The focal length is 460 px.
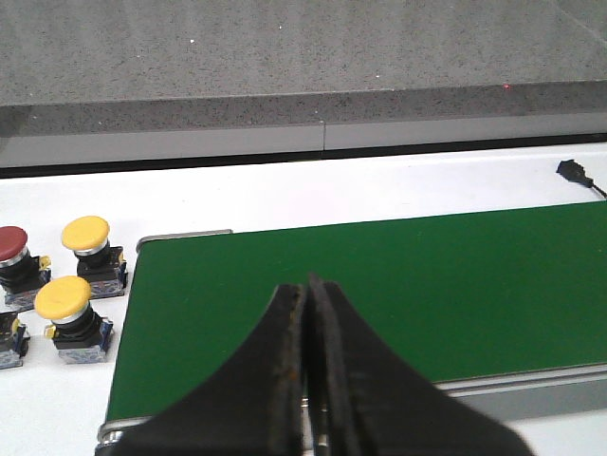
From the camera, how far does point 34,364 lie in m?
0.38

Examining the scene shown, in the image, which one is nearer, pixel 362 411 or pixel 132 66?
pixel 362 411

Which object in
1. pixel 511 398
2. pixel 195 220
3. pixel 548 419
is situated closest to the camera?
pixel 511 398

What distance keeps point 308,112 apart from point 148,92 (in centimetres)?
18.1

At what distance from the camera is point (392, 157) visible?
59.4 cm

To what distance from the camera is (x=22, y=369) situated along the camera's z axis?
0.38 metres

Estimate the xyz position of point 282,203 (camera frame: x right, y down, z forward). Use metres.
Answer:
(-0.025, -0.004, 0.529)

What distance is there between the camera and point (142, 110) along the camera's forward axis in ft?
1.72

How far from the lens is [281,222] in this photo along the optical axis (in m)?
0.51

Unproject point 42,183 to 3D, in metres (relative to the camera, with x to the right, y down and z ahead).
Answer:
(-0.312, -0.028, 0.559)

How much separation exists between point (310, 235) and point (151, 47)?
381mm

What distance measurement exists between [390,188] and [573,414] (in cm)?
28.4

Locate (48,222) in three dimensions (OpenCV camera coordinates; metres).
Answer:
(-0.277, 0.017, 0.508)

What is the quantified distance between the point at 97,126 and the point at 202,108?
0.404 feet

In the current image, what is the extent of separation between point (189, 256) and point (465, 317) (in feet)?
0.71

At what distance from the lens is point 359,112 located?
54.9 centimetres

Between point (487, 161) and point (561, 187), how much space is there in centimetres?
8.8

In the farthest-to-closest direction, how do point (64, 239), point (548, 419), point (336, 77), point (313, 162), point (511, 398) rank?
1. point (313, 162)
2. point (336, 77)
3. point (64, 239)
4. point (548, 419)
5. point (511, 398)

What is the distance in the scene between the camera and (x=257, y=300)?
0.35 metres

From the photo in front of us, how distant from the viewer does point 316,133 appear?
57.1 cm

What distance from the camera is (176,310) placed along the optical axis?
1.121 feet

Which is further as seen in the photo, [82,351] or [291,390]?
[82,351]

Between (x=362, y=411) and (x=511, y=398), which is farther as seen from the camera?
(x=511, y=398)
